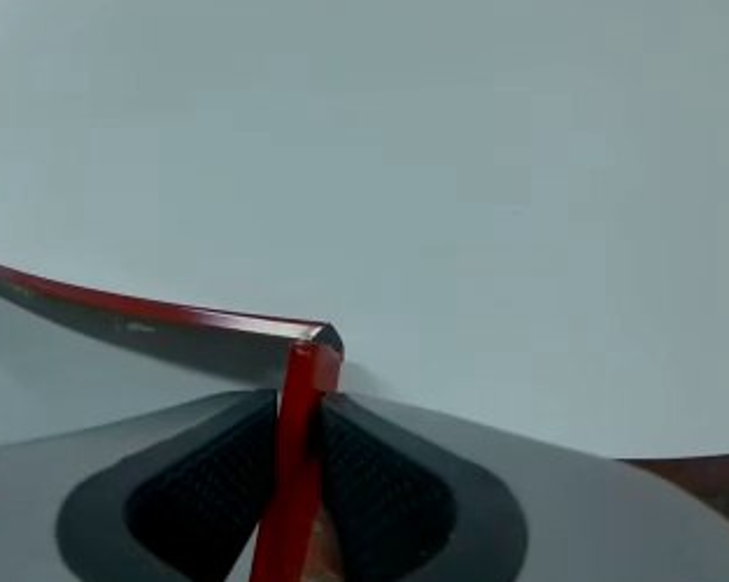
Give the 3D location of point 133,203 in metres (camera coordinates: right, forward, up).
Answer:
(-0.140, 0.182, 0.048)

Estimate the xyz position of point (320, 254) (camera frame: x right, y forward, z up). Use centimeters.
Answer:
(-1.9, 15.5, 1.6)

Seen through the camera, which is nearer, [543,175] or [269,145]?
[543,175]

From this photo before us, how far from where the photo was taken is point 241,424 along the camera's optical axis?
94 millimetres

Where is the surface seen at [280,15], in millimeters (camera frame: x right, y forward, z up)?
(-47, 165, 165)

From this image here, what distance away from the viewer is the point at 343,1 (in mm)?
157

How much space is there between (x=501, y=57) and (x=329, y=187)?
104 mm

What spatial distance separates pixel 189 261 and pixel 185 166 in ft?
0.187

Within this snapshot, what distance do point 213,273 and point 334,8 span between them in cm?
16.5

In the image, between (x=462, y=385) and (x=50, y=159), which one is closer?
(x=462, y=385)

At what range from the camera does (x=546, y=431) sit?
13.3cm

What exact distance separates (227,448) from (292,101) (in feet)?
0.518

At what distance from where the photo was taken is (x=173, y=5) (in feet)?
0.616

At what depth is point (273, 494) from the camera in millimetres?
107

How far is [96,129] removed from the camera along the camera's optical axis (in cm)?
19.6

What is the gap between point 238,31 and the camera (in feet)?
0.562

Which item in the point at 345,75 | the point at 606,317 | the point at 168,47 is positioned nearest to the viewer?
the point at 606,317

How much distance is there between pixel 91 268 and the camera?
0.186m

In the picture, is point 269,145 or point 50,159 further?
point 50,159

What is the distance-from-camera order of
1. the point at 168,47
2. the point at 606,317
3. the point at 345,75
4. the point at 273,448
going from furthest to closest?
the point at 168,47
the point at 345,75
the point at 606,317
the point at 273,448

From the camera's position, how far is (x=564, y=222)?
0.440 ft

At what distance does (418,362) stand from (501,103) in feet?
0.382

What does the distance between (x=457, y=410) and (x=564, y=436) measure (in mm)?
43
